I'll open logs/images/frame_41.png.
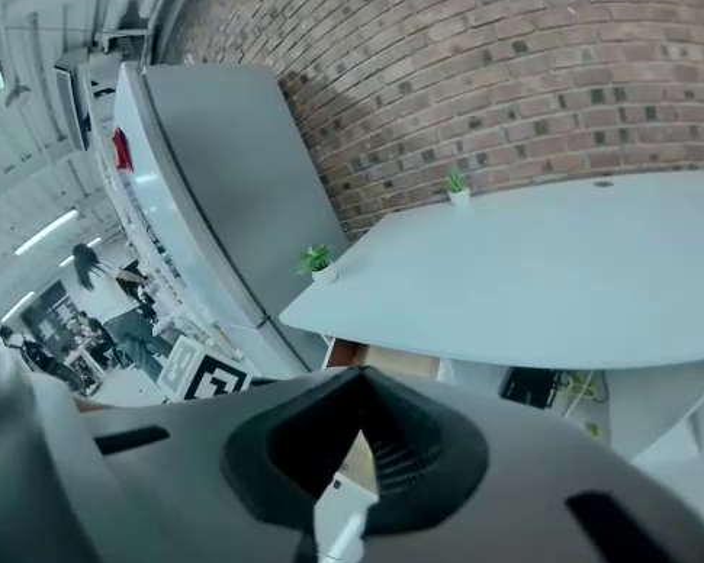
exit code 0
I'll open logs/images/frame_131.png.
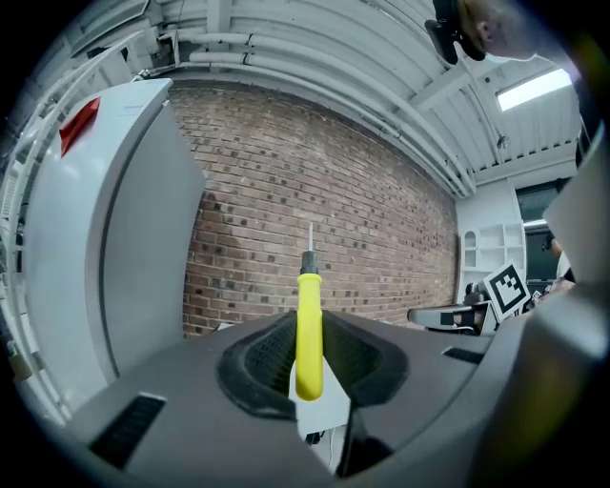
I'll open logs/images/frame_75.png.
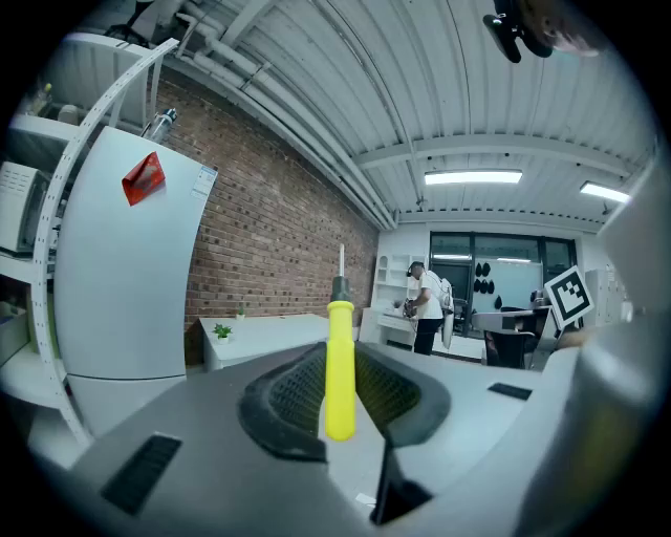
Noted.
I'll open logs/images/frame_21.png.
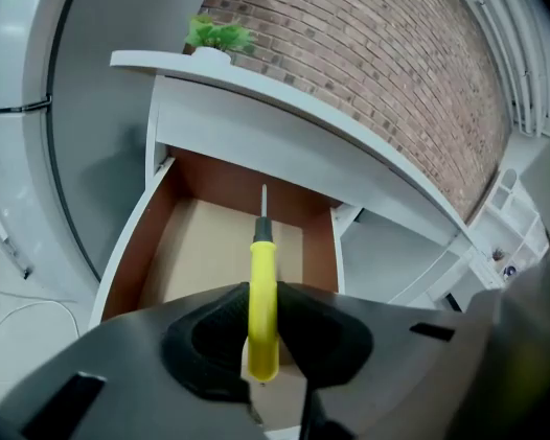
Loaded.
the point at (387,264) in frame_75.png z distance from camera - 3016 mm
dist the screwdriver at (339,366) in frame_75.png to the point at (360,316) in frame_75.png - 3056 mm
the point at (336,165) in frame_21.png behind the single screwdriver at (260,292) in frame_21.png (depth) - 94 mm
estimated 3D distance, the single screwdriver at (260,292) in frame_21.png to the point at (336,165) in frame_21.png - 173 mm
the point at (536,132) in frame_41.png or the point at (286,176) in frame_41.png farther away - the point at (286,176) in frame_41.png
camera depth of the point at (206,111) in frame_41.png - 452 mm
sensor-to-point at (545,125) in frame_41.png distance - 384 mm
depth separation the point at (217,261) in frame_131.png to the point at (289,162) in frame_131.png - 161 mm
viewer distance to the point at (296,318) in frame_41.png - 443 mm
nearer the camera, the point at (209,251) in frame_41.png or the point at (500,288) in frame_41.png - the point at (500,288) in frame_41.png
